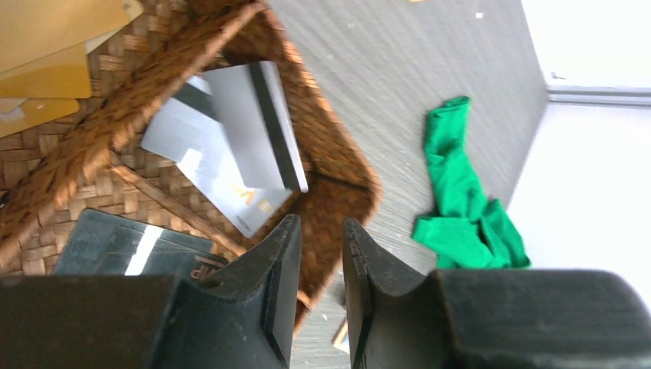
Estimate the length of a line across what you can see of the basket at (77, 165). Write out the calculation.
Actual span: about 19.0 cm
Edge pixels: (49, 122), (378, 183)
Apparent span = sqrt((378 - 49)^2 + (183 - 122)^2) = 335 px
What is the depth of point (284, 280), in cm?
9.0
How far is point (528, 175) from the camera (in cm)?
70.2
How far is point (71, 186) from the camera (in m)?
0.115
